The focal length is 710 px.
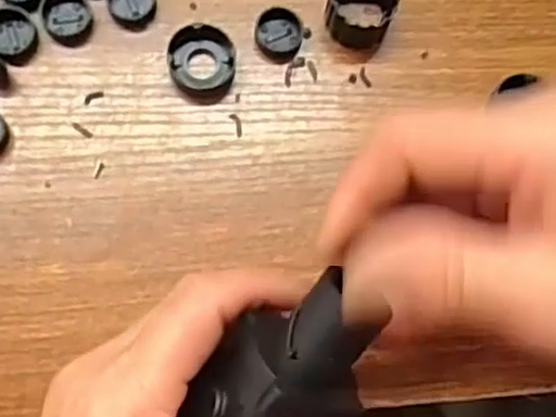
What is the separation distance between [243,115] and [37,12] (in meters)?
0.100

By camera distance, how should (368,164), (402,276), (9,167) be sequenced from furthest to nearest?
1. (9,167)
2. (368,164)
3. (402,276)

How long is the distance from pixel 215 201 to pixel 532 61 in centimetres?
16.6

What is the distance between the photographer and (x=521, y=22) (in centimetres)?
35.2

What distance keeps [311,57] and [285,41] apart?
0.014 meters

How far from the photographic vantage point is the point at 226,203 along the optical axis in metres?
0.321

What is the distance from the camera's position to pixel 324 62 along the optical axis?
339mm

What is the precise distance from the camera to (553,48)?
13.79 inches

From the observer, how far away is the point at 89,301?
1.009 ft

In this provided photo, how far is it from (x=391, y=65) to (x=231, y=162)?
0.088 m

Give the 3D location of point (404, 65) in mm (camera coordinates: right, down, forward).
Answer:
(60, -66, 341)

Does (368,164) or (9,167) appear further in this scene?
(9,167)

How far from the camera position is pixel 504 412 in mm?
872

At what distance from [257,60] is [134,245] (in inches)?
4.03

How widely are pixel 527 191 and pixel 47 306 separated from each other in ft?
0.677

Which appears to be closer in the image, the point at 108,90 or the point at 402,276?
the point at 402,276

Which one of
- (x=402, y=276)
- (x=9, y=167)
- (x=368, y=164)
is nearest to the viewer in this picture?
(x=402, y=276)

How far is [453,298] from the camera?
0.607ft

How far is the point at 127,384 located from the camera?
20.3 cm

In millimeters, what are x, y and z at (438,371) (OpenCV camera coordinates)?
(72, 74, 313)

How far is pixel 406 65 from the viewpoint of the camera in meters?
0.341

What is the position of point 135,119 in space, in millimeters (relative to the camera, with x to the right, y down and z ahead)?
(-63, -38, 325)
